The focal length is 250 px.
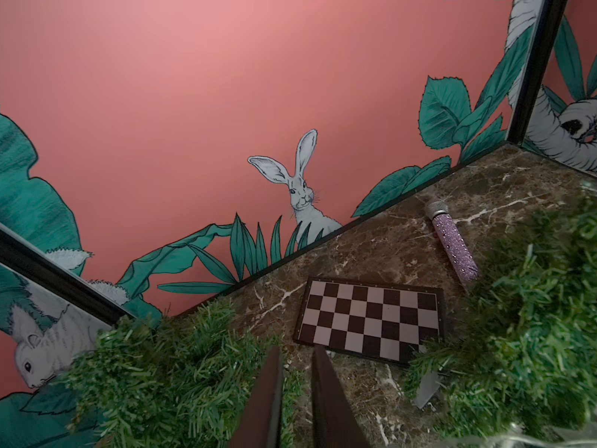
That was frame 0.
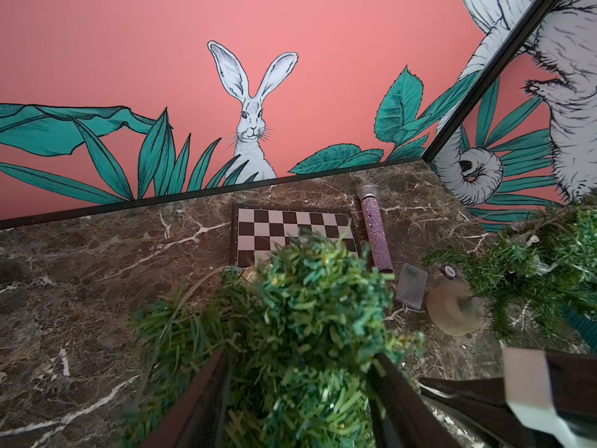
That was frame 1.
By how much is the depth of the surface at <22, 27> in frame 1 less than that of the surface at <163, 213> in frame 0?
24.3 cm
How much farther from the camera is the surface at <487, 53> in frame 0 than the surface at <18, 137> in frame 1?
22.2 cm
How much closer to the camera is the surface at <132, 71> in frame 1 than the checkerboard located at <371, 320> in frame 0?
12.8 cm
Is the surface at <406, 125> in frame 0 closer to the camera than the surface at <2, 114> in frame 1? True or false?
false
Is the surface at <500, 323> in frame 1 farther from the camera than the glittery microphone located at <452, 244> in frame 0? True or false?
false
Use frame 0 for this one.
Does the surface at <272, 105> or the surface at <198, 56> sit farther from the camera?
the surface at <272, 105>
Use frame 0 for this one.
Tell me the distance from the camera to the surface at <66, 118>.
39.8 cm
